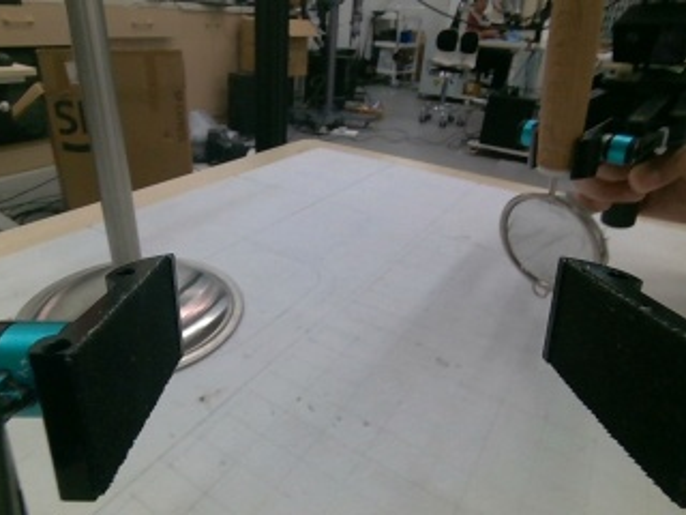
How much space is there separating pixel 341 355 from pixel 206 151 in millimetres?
2430

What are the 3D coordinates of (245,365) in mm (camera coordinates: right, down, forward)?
(-59, 66, 280)

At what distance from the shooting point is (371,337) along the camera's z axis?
0.314 meters

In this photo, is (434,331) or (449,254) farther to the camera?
(449,254)

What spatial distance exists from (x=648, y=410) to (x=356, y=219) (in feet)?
1.380

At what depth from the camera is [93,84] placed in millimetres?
238

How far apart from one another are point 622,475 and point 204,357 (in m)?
0.233

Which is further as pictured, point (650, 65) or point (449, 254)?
point (449, 254)

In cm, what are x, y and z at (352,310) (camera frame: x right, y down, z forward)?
(0.7, 3.8, 34.2)

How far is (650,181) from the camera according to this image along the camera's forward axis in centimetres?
29.7

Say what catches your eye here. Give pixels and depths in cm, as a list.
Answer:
- strainer bowl (552, 237): 30.7 cm

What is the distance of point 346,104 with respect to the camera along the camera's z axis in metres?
3.912

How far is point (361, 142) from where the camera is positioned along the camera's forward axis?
3.369 meters

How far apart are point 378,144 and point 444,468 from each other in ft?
10.610

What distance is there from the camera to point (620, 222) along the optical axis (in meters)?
0.362

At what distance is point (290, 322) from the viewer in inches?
12.65

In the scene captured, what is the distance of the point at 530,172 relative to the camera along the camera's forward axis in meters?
2.966

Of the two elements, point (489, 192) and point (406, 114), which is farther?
point (406, 114)
